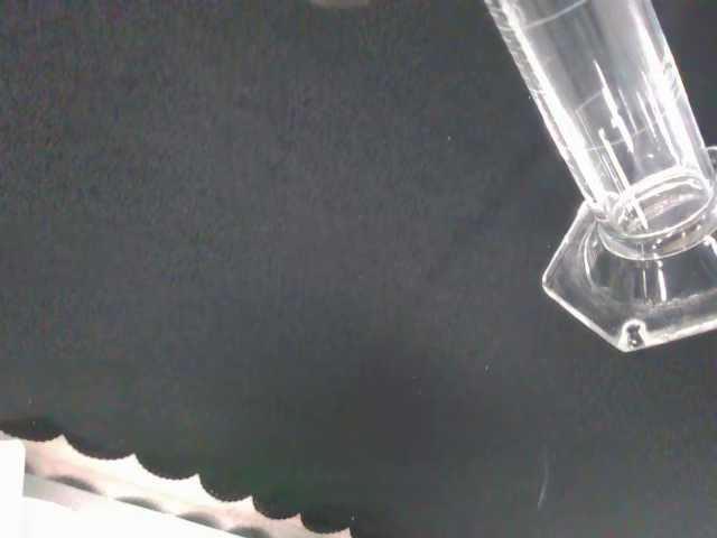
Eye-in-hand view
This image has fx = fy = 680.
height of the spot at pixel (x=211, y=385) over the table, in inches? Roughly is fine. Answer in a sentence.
Its height is 0 inches.
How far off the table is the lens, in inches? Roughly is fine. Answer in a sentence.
The camera is at 11 inches.
